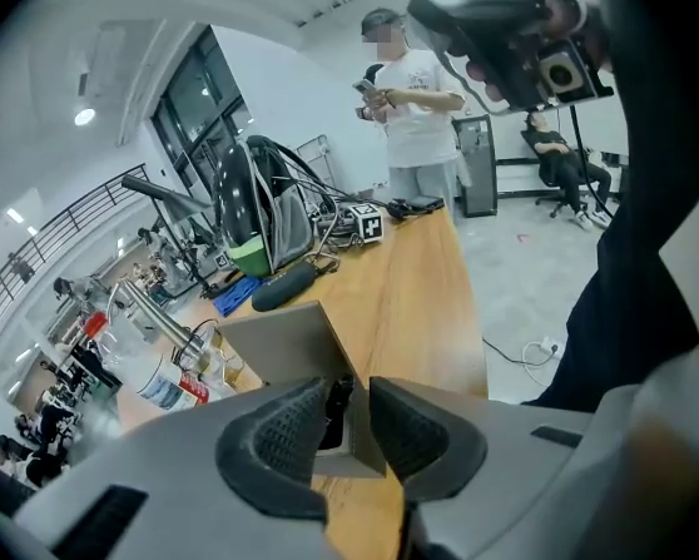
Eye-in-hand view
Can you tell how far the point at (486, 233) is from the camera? 1655 mm
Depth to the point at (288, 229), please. 505 mm
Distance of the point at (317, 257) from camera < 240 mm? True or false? false
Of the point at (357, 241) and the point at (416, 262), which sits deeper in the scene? the point at (357, 241)
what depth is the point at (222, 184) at 413 mm
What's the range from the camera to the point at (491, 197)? 1828 mm
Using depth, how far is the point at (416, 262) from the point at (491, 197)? 2323 mm
